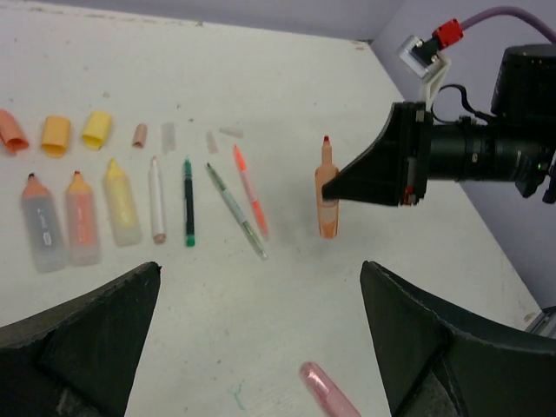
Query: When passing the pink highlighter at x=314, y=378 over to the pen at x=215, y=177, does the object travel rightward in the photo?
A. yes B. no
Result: B. no
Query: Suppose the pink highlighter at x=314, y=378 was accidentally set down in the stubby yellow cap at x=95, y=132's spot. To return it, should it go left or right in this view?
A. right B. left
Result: A. right
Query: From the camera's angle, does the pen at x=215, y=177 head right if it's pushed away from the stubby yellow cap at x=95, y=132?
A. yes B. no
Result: A. yes
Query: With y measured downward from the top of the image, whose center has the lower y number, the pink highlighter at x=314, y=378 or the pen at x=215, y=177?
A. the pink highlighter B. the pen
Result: B. the pen
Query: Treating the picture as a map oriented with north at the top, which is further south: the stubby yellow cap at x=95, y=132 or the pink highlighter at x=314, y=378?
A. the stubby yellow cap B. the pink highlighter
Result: B. the pink highlighter
